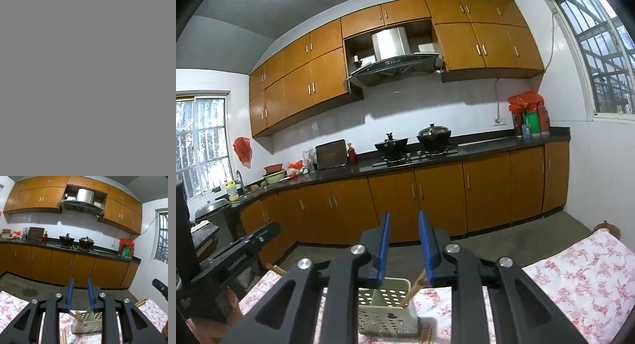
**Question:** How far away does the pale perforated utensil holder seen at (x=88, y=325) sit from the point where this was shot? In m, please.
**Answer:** 0.2 meters

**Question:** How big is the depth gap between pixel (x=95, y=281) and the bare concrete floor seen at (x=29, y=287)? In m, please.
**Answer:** 0.4 meters

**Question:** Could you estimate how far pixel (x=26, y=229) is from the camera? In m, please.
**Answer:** 1.4 meters

